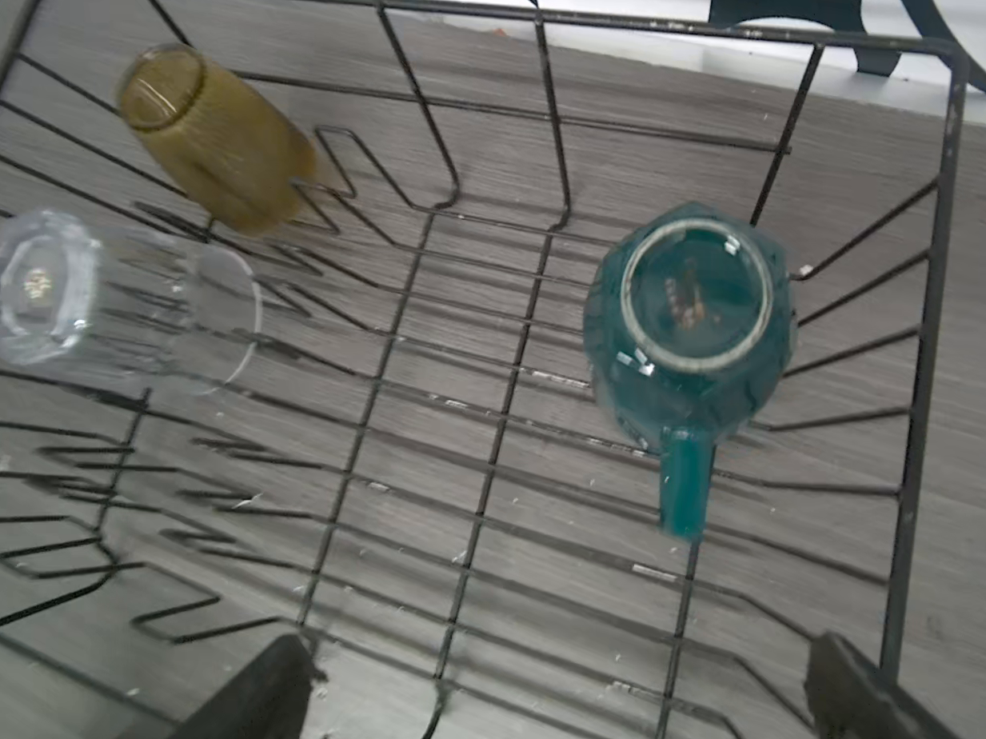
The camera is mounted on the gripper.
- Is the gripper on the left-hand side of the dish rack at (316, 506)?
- no
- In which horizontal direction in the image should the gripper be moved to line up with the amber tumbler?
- left
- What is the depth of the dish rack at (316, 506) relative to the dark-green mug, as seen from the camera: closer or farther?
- farther
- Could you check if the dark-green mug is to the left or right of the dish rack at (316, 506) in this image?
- right
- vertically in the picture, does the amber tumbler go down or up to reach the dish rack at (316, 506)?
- down
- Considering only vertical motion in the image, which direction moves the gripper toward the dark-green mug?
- up
